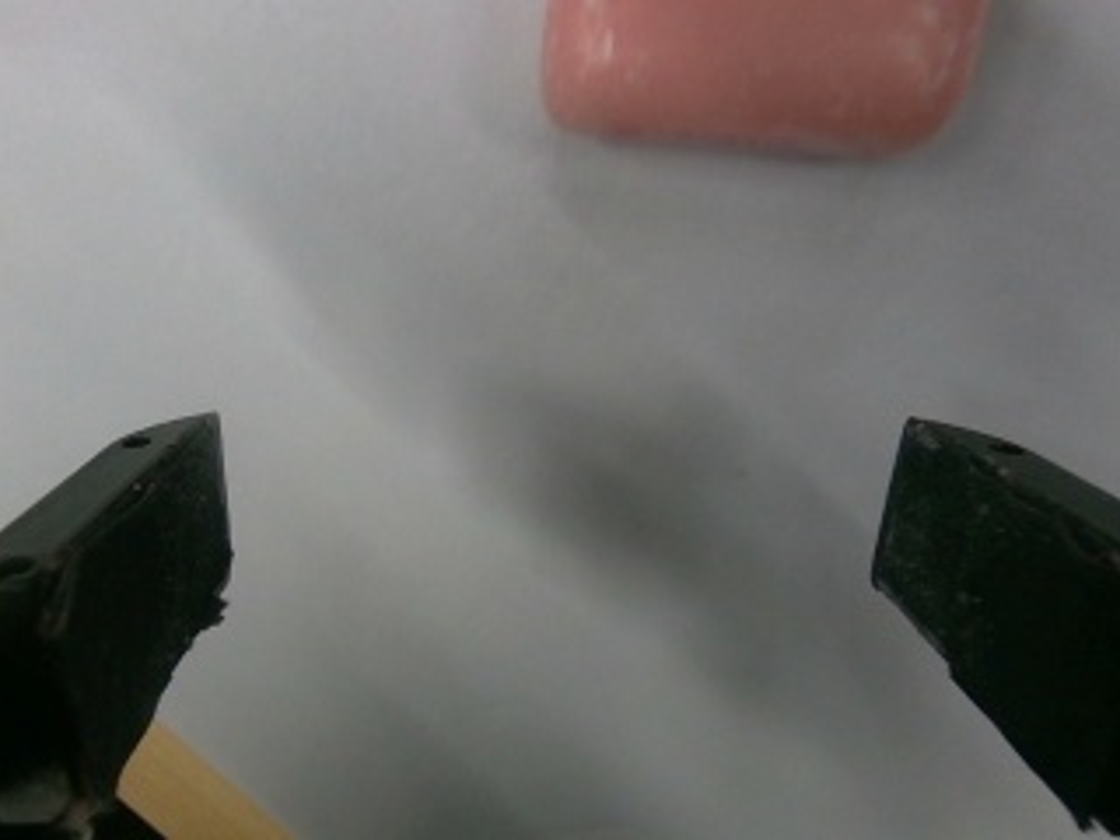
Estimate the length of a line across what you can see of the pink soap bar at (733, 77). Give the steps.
Physical span ≈ 5.2 cm
Endpoints: (547, 77), (967, 77)
Span in the image = 967 − 547 = 420 px
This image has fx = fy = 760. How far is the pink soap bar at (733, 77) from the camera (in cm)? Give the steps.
Distance = focal length × physical span / span in the image = 760 × 5.2 / 420 = 9.4 cm
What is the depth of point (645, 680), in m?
0.152
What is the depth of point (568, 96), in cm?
10.4
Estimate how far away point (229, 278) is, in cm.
14.2
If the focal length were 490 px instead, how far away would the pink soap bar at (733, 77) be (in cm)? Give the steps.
Distance = focal length × physical span / span in the image = 490 × 5.2 / 420 = 6.1 cm
